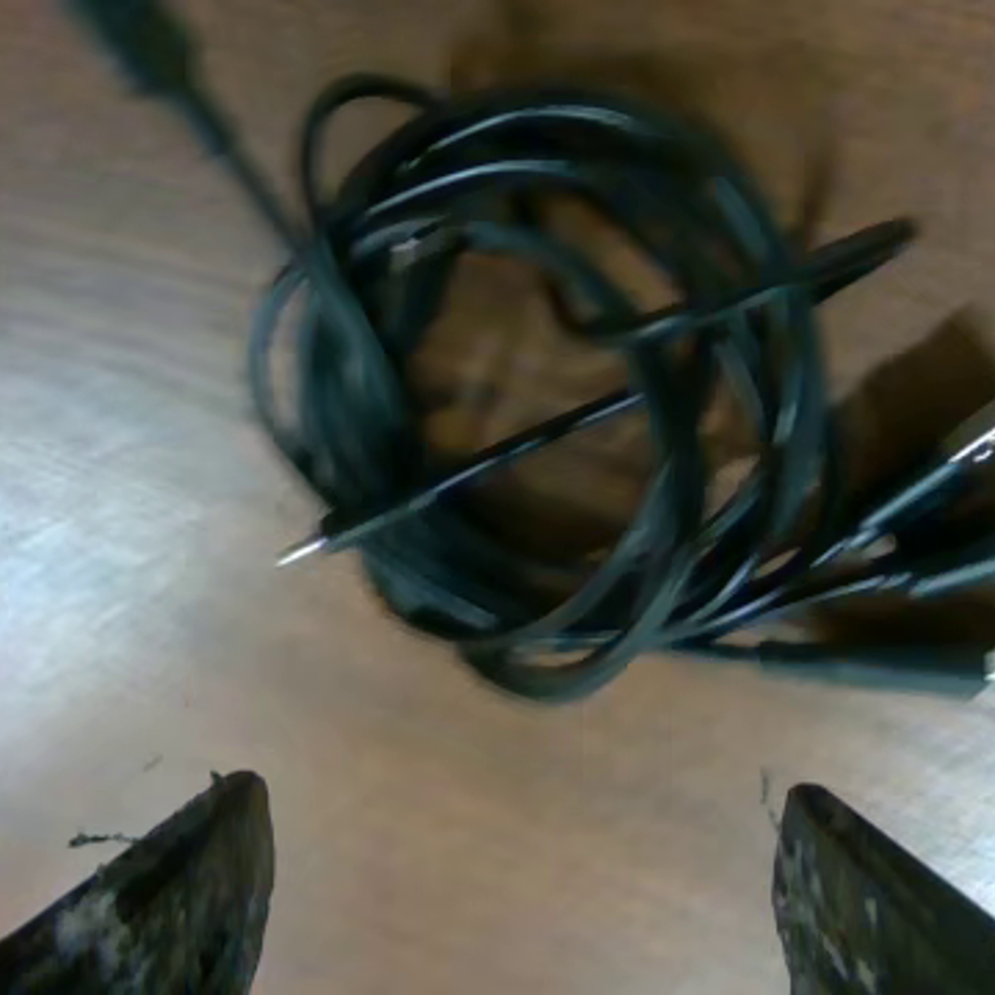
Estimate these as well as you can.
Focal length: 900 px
* **the silver connector @ column 990, row 432 horizontal side vs hand:** right
* **distance from camera to the silver connector @ column 990, row 432:** 14 cm
* **Gripper-view vertical move to the silver connector @ column 990, row 432:** up
